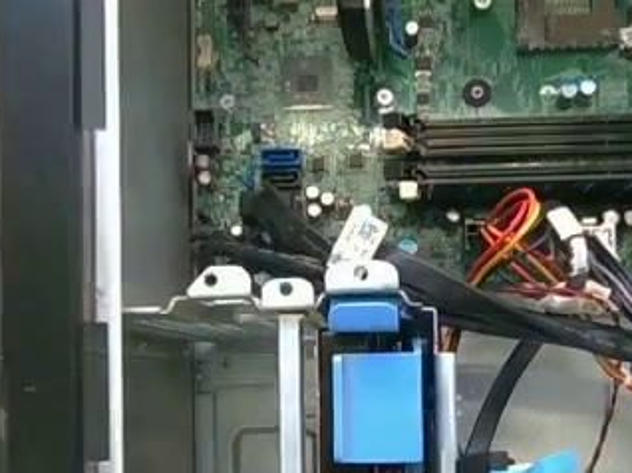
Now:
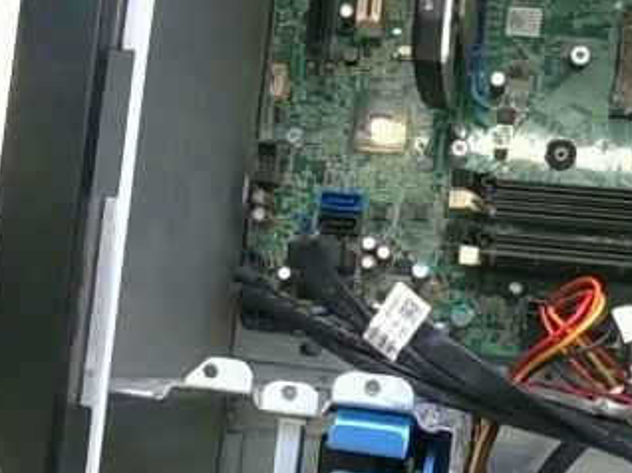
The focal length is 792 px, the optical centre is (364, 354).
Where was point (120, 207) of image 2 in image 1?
[110, 139]
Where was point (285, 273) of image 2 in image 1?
[237, 230]
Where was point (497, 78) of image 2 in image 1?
[411, 27]
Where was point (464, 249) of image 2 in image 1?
[403, 184]
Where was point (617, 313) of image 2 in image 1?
[551, 215]
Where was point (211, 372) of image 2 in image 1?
[211, 281]
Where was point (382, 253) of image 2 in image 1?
[326, 200]
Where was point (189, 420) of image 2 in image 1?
[166, 378]
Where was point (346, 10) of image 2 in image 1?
out of view
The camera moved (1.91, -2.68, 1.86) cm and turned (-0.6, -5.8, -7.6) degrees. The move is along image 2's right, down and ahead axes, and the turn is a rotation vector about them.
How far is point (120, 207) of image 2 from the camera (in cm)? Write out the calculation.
In image 1: (110, 139)
Lens distortion: small
Without the rotation = (110, 139) rotated by (0.6, 5.8, 7.6) degrees = (225, 110)
Disparity in x = 225 - 120 = 105 px
Pixels from centre = 225 - 364 = -139 px
Depth = (focal length * move right - pixels from centre * move ahead) / disparity = (792 * 1.91 - (-139) * 1.86) / 105 = (1512.72 - (-258.54)) / 105 = 1771.26 / 105 = 16.9 cm
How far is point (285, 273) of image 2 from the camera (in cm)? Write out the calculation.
In image 1: (237, 230)
Lens distortion: small
Without the rotation = (237, 230) rotated by (0.6, 5.8, 7.6) degrees = (336, 212)
Disparity in y = 212 - 273 = -61 px
Pixels from centre = 212 - 354 = -142 px
Depth = (focal length * move down - pixels from centre * move ahead) / disparity = (792 * (-2.68) - (-142) * 1.86) / (-61) = (-2122.56 - (-264.12)) / (-61) = -1858.44 / (-61) = 30.5 cm
